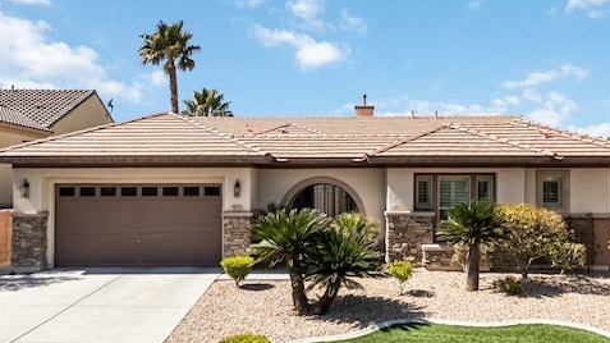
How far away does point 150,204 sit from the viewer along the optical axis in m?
15.3

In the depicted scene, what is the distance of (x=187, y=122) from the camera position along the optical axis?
56.7 feet

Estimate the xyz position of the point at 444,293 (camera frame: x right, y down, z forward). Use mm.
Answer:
(3850, 3363, 11588)

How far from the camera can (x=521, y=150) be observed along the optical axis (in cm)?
1401

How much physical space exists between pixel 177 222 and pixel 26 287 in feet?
15.2

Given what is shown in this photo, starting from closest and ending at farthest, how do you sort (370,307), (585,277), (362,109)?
(370,307) → (585,277) → (362,109)

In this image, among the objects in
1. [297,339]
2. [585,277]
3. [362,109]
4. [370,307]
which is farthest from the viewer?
[362,109]

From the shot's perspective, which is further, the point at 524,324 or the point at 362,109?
the point at 362,109

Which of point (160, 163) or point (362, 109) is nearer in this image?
point (160, 163)

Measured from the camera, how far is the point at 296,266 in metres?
10.0

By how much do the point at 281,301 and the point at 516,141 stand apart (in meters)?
10.3

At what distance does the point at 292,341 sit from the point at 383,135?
38.8ft

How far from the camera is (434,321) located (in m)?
9.66

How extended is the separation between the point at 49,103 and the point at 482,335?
27296 mm

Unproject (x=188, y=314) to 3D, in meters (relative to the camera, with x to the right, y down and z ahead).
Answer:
(-2.74, 3.37, 10.28)

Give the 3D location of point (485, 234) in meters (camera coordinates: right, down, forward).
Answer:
(4.92, 1.72, 11.38)

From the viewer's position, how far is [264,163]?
49.0 feet

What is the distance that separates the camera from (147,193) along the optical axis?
50.5 ft

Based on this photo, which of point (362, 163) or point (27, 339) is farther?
point (362, 163)

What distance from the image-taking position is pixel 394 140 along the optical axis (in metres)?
18.0

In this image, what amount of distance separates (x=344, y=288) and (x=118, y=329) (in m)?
5.78

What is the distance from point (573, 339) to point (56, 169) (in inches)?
631

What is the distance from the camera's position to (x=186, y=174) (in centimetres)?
1504
